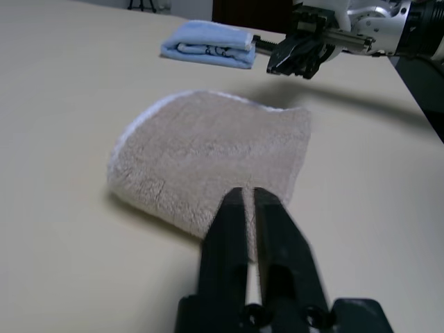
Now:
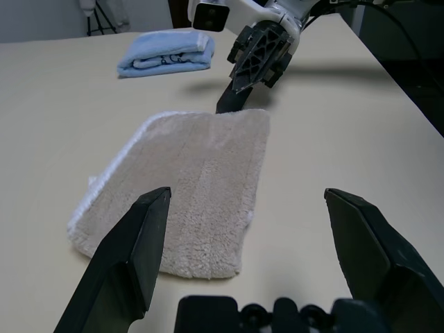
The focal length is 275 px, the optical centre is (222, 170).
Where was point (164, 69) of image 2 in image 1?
[206, 58]
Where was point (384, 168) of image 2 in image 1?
[416, 205]
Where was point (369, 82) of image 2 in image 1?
[408, 119]
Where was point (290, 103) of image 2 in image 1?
[328, 121]
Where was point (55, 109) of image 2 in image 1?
[93, 71]
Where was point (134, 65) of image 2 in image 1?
[179, 48]
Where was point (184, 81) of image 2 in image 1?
[225, 75]
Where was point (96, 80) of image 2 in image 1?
[137, 53]
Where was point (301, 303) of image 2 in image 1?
hidden
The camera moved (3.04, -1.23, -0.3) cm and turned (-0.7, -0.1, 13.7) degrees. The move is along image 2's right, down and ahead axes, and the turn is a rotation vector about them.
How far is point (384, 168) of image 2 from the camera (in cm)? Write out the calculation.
Match in image 1: (416, 205)
Lens distortion: small
With the camera's turn undone = (416, 205) rotated by (0.7, 0.1, -13.7) degrees = (419, 155)
Disparity in x = 419 - 384 = 35 px
Pixels from centre = 419 - 222 = 197 px
Depth = (focal length × move right - pixels from centre × move ahead) / disparity = (275 × 3.04 - 197 × (-0.3)) / 35 = (836 - (-59.1)) / 35 = 895.1 / 35 = 25.6 cm
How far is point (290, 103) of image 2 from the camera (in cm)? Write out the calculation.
Match in image 1: (328, 121)
Lens distortion: small
With the camera's turn undone = (328, 121) rotated by (0.7, 0.1, -13.7) degrees = (314, 94)
Disparity in x = 314 - 290 = 24 px
Pixels from centre = 314 - 222 = 92 px
Depth = (focal length × move right - pixels from centre × move ahead) / disparity = (275 × 3.04 - 92 × (-0.3)) / 24 = (836 - (-27.6)) / 24 = 863.6 / 24 = 36.0 cm
